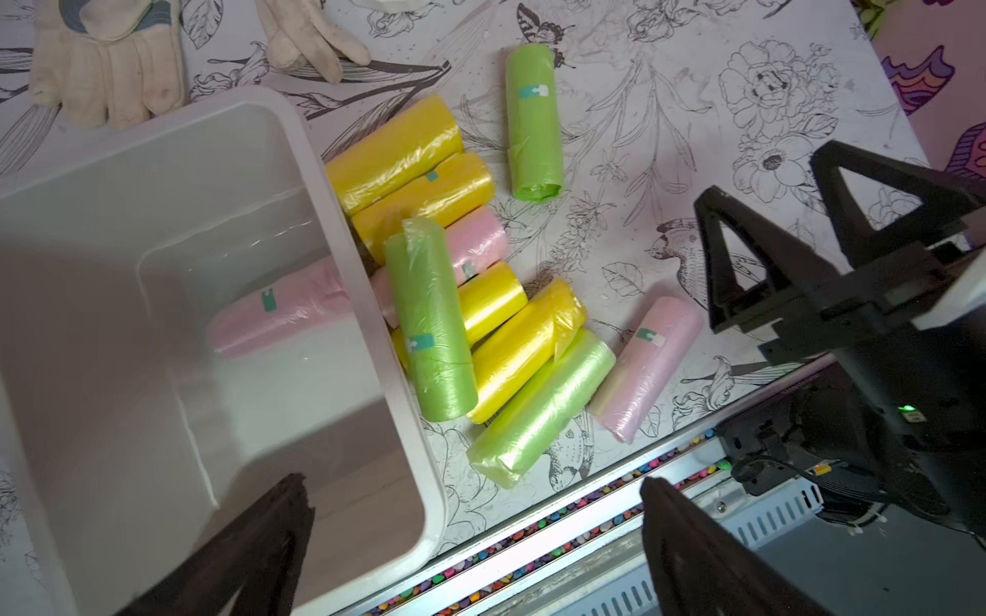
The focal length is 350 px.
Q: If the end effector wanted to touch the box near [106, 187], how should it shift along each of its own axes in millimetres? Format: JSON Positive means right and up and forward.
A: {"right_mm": -240, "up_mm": 50, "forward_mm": 168}
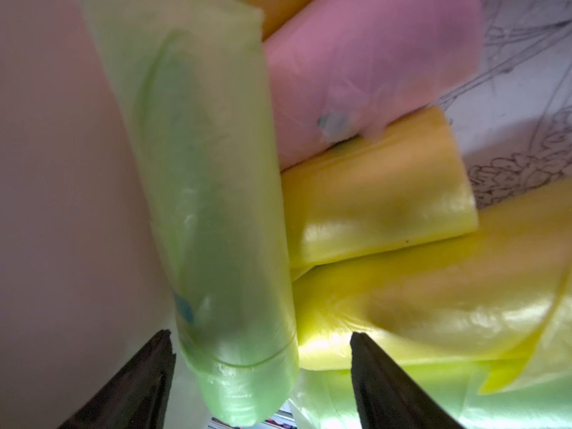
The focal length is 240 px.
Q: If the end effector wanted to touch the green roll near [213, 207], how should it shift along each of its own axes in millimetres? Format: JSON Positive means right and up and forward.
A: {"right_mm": -15, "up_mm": 57, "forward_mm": 1}
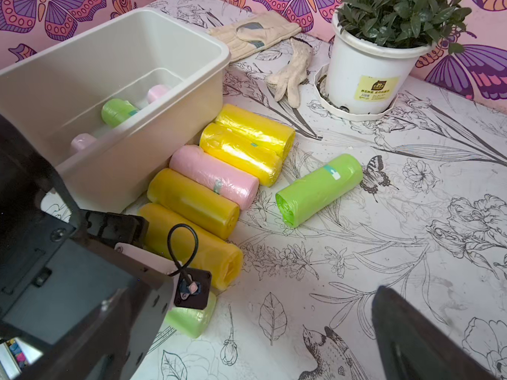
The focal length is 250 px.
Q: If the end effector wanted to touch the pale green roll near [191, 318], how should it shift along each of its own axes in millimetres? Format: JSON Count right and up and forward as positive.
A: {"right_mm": -66, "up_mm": -176, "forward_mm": 111}
